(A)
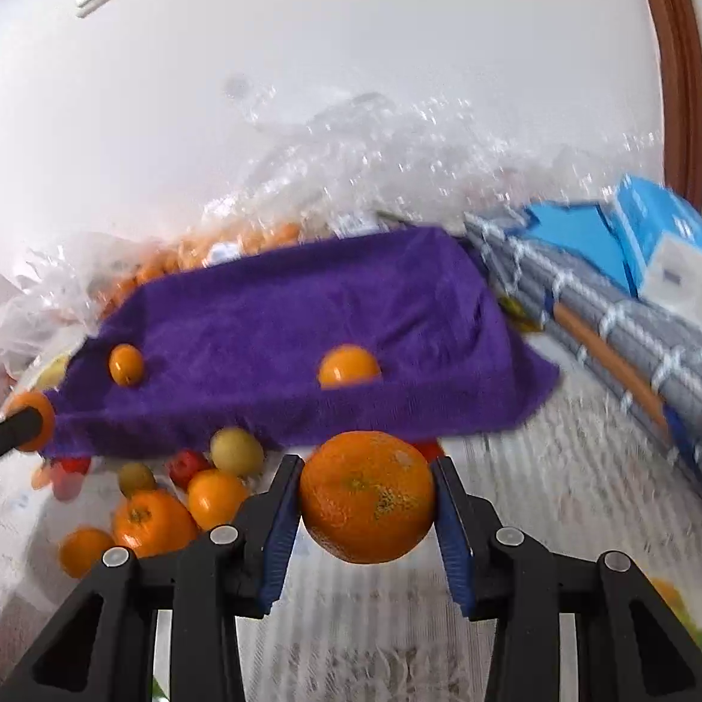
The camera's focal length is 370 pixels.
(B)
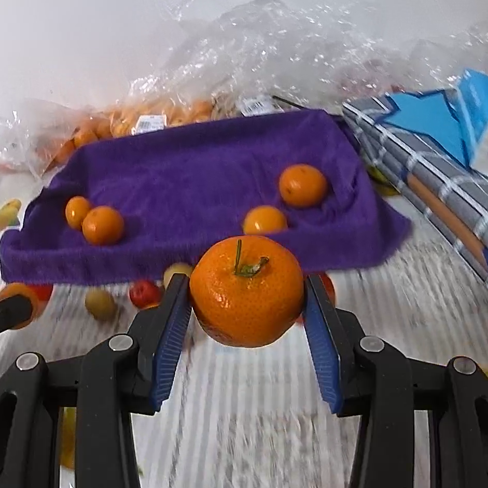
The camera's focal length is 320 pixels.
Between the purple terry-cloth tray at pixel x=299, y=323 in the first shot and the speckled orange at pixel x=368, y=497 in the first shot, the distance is 211 millimeters.
